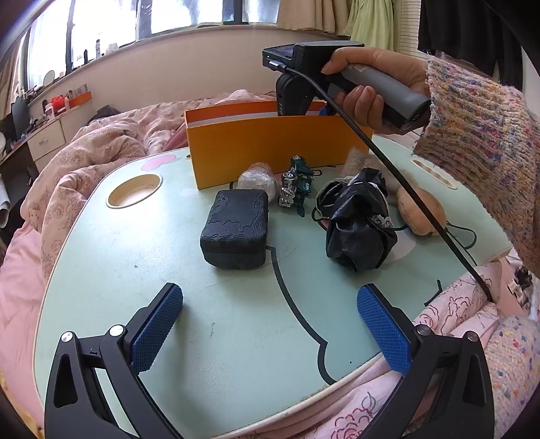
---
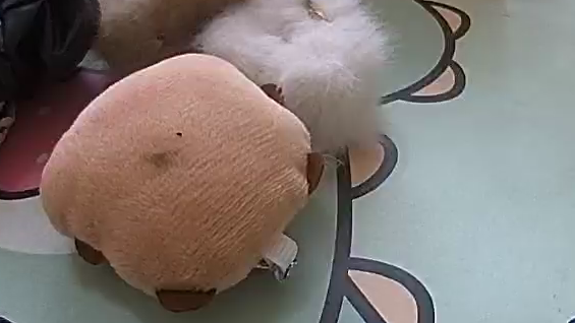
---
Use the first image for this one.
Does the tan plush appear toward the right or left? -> right
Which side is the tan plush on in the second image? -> left
